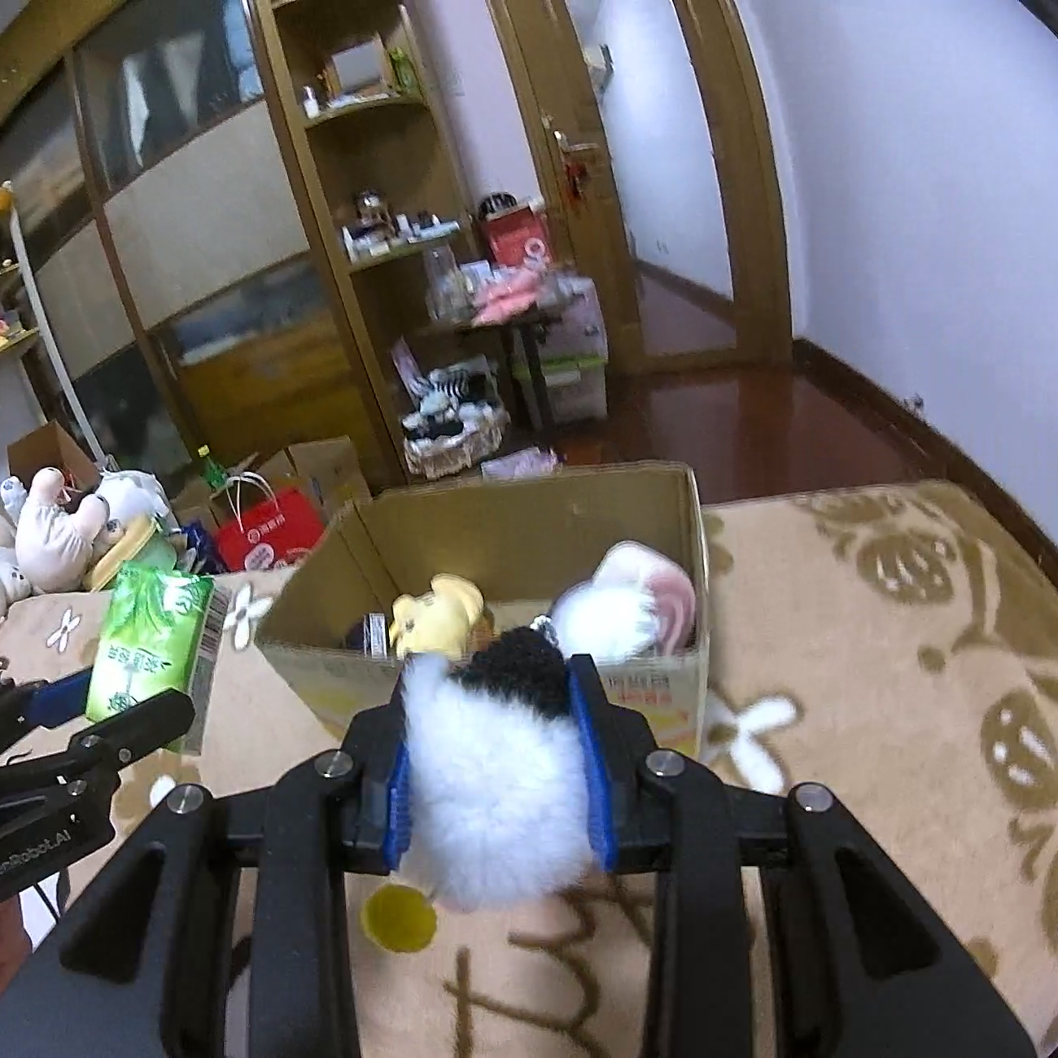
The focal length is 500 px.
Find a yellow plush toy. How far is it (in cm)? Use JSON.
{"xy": [435, 622], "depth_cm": 33.0}
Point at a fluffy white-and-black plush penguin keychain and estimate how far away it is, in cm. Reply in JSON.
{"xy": [498, 773], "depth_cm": 8.1}
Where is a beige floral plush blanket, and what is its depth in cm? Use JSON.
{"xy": [896, 655], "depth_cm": 24.3}
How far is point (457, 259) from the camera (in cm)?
126.2
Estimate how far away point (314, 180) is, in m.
0.953
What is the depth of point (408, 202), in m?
1.209
